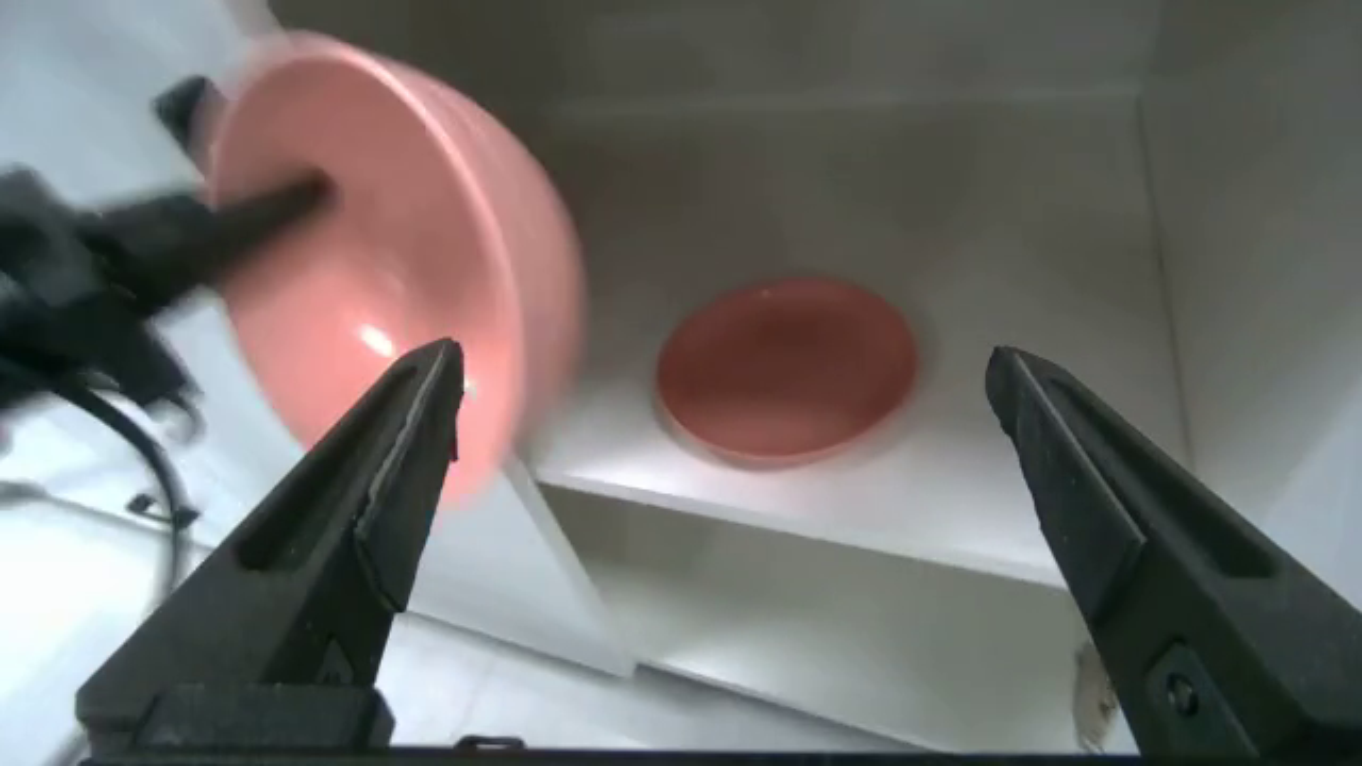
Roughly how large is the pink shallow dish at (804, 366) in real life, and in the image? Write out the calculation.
True size ≈ 16.5 cm
Endpoints: (663, 402), (911, 340)
Size in pixels = √((911 - 663)² + (402 - 340)²) = 256 px
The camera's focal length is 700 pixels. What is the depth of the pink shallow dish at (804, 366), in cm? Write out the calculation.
Depth = focal length · true size / size in pixels = 700 · 16.5 / 256 = 45.1 cm
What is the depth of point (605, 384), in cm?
50.8
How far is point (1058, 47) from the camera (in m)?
0.603
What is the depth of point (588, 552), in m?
0.748
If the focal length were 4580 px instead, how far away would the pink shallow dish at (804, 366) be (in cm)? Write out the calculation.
Depth = focal length · true size / size in pixels = 4580 · 16.5 / 256 = 295.2 cm
